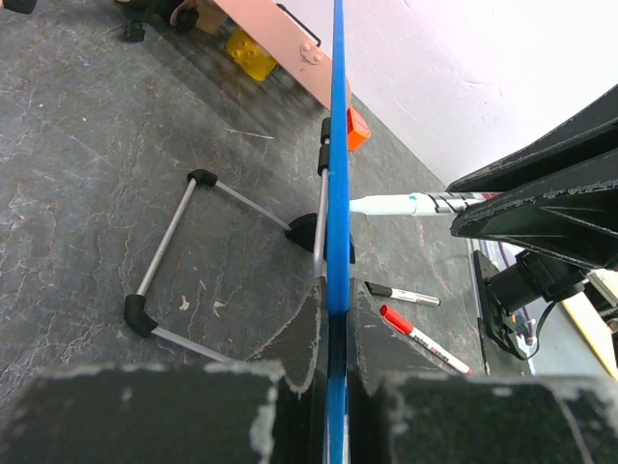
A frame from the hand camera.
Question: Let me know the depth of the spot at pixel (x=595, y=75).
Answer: 70.0 centimetres

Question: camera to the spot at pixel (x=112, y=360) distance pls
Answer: 23.1 centimetres

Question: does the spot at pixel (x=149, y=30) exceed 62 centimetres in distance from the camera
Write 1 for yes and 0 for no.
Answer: 0

